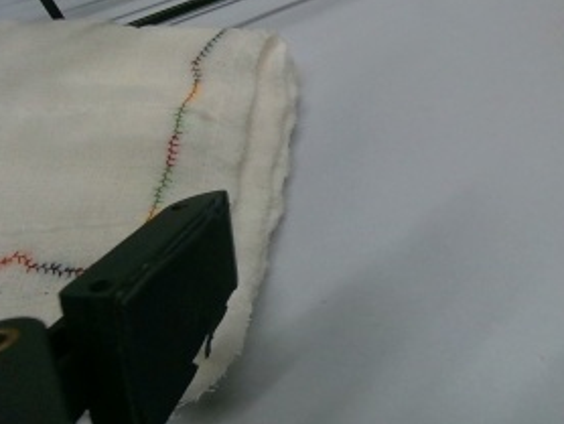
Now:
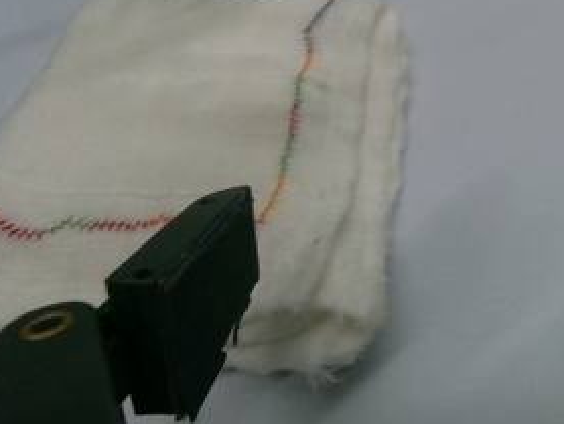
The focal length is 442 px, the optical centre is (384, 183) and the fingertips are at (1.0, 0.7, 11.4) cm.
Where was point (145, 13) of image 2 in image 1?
[20, 43]
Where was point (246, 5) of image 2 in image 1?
[132, 36]
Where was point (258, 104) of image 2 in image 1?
[135, 135]
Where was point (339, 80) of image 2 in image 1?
[223, 110]
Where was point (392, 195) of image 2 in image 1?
[272, 224]
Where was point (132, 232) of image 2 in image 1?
out of view
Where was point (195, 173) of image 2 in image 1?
[59, 207]
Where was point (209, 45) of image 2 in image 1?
[89, 76]
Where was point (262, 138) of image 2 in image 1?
[136, 170]
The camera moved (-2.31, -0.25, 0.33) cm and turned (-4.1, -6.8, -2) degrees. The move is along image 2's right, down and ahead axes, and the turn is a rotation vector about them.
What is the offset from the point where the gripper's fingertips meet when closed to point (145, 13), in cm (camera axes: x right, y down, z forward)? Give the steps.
In image 1: (20, 43)
Lens distortion: small
Without the rotation = (20, 43) rotated by (4.1, 6.8, 2) degrees = (98, 10)
Parallax in x = 98 - 145 = -47 px
Pixels from centre = 98 - 384 = -286 px
Depth = (focal length · move right - pixels from centre · move ahead) / parallax = (442 · (-2.31) - (-286) · 0.33) / (-47) = (-1021.02 - (-94.38)) / (-47) = -926.64 / (-47) = 19.7 cm
Right of the camera ≈ -10.8 cm
Down from the camera ≈ -7.7 cm
Offset = (right, down, depth) - fingertips = (-10.8, -7.7, 19.7) - (1.0, 0.7, 11.4) = (-11.8, -8.4, 8.3) cm
If I closed now, would that point be between the fingertips? no
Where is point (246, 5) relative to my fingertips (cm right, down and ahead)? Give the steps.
In image 1: (132, 36)
Lens distortion: small
Without the rotation = (132, 36) rotated by (4.1, 6.8, 2) degrees = (197, 2)
Parallax in x = 197 - 246 = -49 px
Pixels from centre = 197 - 384 = -187 px
Depth = (focal length · move right - pixels from centre · move ahead) / parallax = (442 · (-2.31) - (-187) · 0.33) / (-49) = (-1021.02 - (-61.71)) / (-49) = -959.31 / (-49) = 19.6 cm
Right of the camera = (x - centre x) · depth / focal length = (246 - 384) · 19.6 / 442 = -6.1 cm
Down from the camera = (y - centre y) · depth / focal length = (5 - 183) · 19.6 / 442 = -7.9 cm
Offset = (right, down, depth) - fingertips = (-6.1, -7.9, 19.6) - (1.0, 0.7, 11.4) = (-7.1, -8.6, 8.2) cm
If I closed now, would that point be between the fingertips? no
